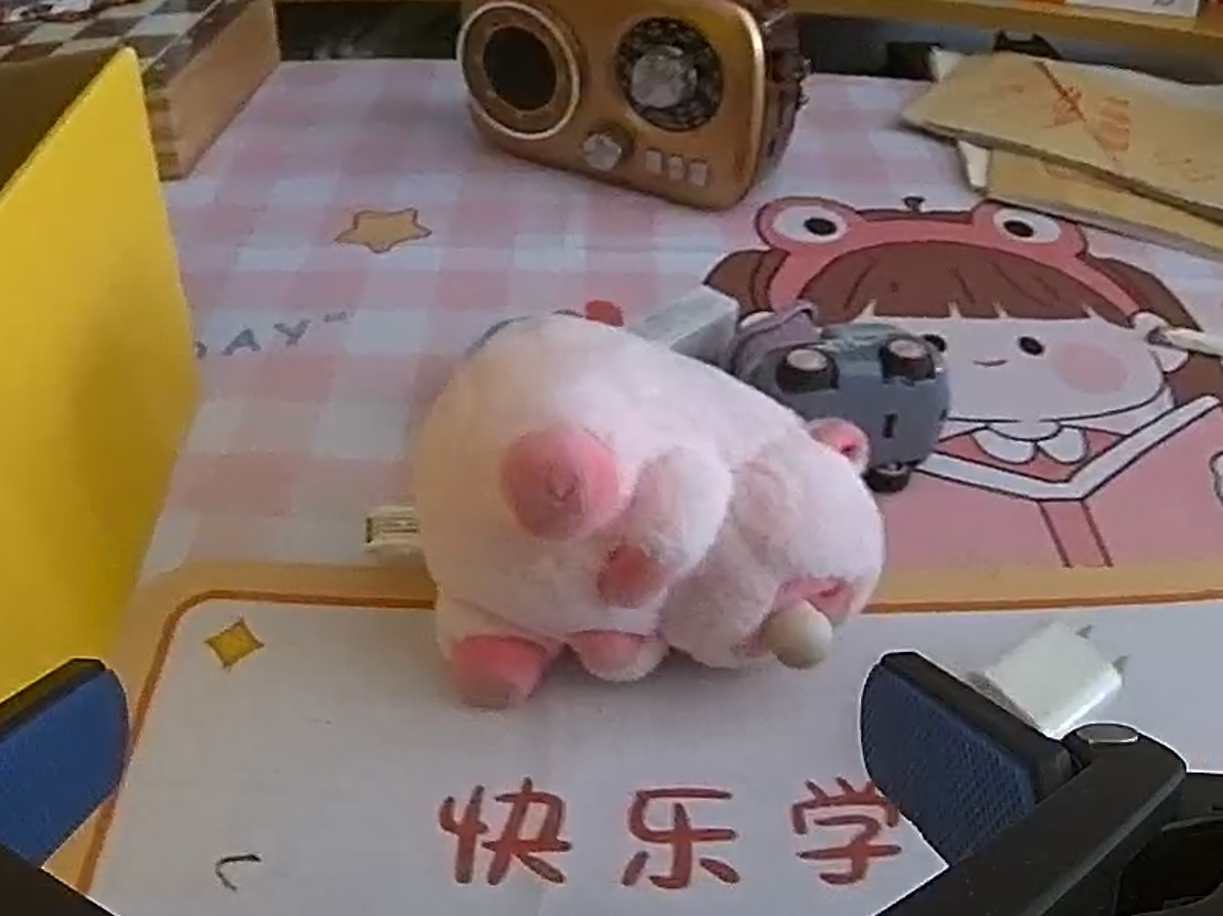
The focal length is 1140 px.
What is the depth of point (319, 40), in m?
0.624
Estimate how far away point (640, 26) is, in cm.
41.3
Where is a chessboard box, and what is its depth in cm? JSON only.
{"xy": [206, 78], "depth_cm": 50.3}
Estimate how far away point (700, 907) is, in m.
0.217
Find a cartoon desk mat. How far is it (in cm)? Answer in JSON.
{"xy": [1185, 683], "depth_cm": 25.0}
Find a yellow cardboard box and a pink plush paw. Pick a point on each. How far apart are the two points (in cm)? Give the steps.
Yellow cardboard box: pixel (9, 377), depth: about 22.2 cm
Pink plush paw: pixel (643, 522), depth: about 22.4 cm
Offset across the image: about 13.3 cm
Depth offset = 22.4 - 22.2 = 0.2 cm
Straight-line distance = sqrt(offset across the image^2 + depth offset^2) = sqrt(13.3^2 + 0.2^2) = 13.3 cm
